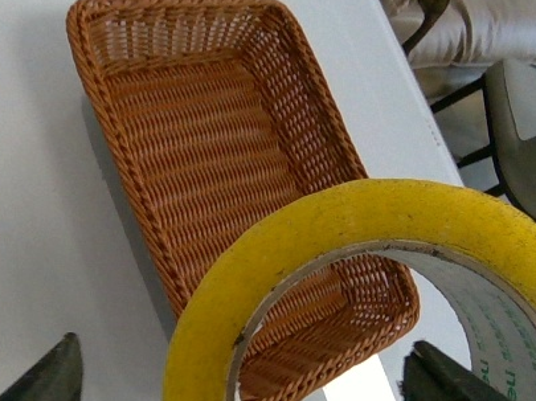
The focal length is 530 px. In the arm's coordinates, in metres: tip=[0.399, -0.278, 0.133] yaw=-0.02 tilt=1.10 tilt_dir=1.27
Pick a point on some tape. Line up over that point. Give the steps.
Tape: at (205, 372)
Spot straight below the gripper: (194, 374)
Gap right in the picture ≈ 0.002 m
Gap up in the picture ≈ 0.001 m
Picture right, in the arm's axes = (cos(yaw), sin(yaw)) = (cos(-0.02), sin(-0.02)) = (1.000, -0.020)
Picture up, in the arm's axes = (-sin(yaw), cos(yaw)) = (0.020, 1.000)
Move = gap right × picture right + gap up × picture up = 0.002 × (1.000, -0.020) + 0.001 × (0.020, 1.000) = (0.002, 0.001) m
Target = tip + move = (0.399, -0.278) + (0.002, 0.001) = (0.401, -0.277) m
Length of the move = √(0.002² + 0.001²) = 0.002 m
Lined up before moving (within 0.02 m)? 0.002 < 0.02, so yes
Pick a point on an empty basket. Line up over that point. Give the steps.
Empty basket: at (205, 134)
Spot straight below the gripper: (194, 374)
Gap right in the picture ≈ 0.137 m
Gap up in the picture ≈ 0.288 m
Picture right, in the arm's axes = (cos(yaw), sin(yaw)) = (cos(-0.02), sin(-0.02)) = (1.000, -0.020)
Picture up, in the arm's axes = (-sin(yaw), cos(yaw)) = (0.020, 1.000)
Move = gap right × picture right + gap up × picture up = 0.137 × (1.000, -0.020) + 0.288 × (0.020, 1.000) = (0.143, 0.285) m
Target = tip + move = (0.399, -0.278) + (0.143, 0.285) = (0.542, 0.007) m
Length of the move = √(0.143² + 0.285²) = 0.319 m
Lined up before moving (within 0.02 m)? 0.319 ≥ 0.02, so no
